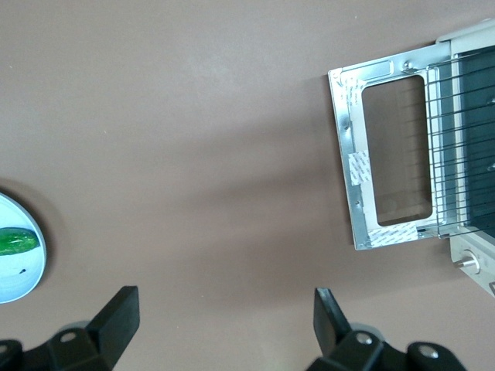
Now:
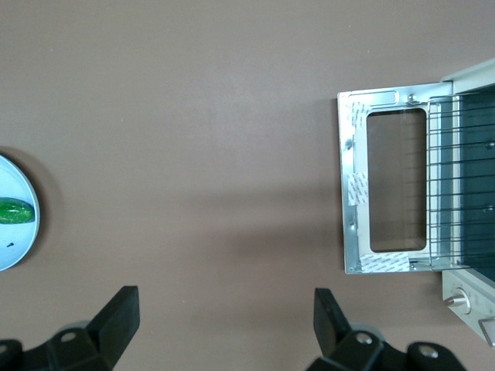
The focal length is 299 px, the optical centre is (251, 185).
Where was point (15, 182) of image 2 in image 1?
[9, 210]
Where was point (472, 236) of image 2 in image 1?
[479, 201]
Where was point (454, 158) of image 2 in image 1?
[456, 123]
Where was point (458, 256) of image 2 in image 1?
[464, 219]
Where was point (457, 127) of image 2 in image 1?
[457, 89]
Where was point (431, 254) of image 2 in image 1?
[438, 220]
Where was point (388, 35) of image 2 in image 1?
out of view
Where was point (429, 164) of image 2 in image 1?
[431, 132]
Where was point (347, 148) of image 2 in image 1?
[344, 128]
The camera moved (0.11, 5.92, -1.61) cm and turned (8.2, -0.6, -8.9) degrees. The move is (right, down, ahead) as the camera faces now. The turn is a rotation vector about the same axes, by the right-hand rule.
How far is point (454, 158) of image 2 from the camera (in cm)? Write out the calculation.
Same point in image 1: (456, 123)
Lens distortion: small
Corrected for the turn = (456, 123) rotated by (-8.2, 0.6, 8.9) degrees = (462, 198)
Disparity in y = 198 - 158 = 40 px
Pixels from centre = 198 - 185 = 13 px
Depth = (focal length * move down - pixels from centre * move ahead) / disparity = (299 * 5.92 - 13 * (-1.61)) / 40 = (1770.08 - (-20.93)) / 40 = 1791.01 / 40 = 44.8 cm
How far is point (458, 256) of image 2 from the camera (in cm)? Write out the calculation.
Same point in image 1: (464, 219)
Lens distortion: small
Corrected for the turn = (464, 219) rotated by (-8.2, 0.6, 8.9) degrees = (465, 298)
Disparity in y = 298 - 256 = 42 px
Pixels from centre = 298 - 185 = 113 px
Depth = (focal length * move down - pixels from centre * move ahead) / disparity = (299 * 5.92 - 113 * (-1.61)) / 42 = (1770.08 - (-181.93)) / 42 = 1952.01 / 42 = 46.5 cm
